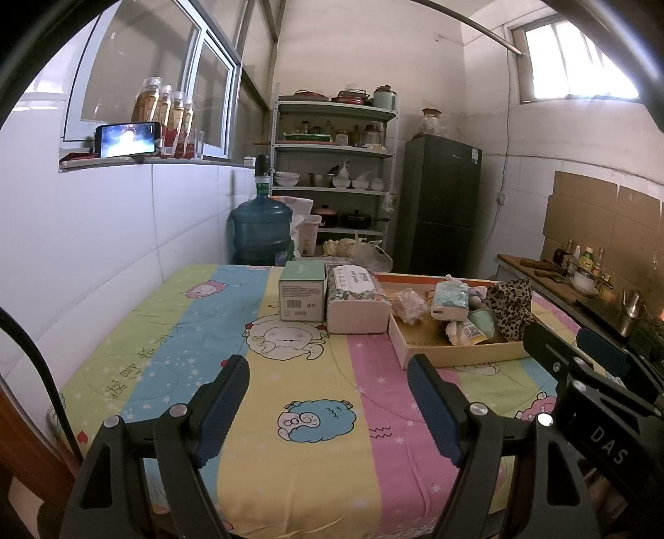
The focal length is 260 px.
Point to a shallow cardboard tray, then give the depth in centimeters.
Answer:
[457, 355], 28.4 centimeters

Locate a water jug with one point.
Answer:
(262, 230)

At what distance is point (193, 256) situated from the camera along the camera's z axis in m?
0.674

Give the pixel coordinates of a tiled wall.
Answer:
[103, 232]

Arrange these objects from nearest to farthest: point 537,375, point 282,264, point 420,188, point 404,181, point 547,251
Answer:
point 537,375
point 282,264
point 547,251
point 420,188
point 404,181

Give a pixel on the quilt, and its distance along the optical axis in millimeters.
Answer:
(266, 415), 220 millimeters

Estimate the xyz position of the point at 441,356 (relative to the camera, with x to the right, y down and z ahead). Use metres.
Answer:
(0.137, 0.082, 0.283)

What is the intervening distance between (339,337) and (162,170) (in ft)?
1.723

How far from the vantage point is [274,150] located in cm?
173.0

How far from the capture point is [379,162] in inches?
82.99

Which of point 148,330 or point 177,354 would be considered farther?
point 148,330

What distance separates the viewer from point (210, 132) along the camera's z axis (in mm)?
900

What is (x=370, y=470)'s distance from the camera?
0.171m

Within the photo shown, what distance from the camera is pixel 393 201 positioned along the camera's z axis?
1940 millimetres

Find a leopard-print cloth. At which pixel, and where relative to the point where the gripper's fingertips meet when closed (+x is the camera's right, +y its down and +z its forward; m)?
(511, 305), offset (0.280, -0.011, 0.190)

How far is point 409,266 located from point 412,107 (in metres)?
1.615

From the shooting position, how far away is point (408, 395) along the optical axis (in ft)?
0.825

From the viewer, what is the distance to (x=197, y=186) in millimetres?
654

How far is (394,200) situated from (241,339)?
191.4cm

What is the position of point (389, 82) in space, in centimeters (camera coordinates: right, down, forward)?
(58.1, -201.6, 181.8)

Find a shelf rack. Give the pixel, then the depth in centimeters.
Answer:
(332, 174), 197.2 centimeters

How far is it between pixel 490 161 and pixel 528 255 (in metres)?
0.944

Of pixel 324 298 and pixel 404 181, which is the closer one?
pixel 324 298
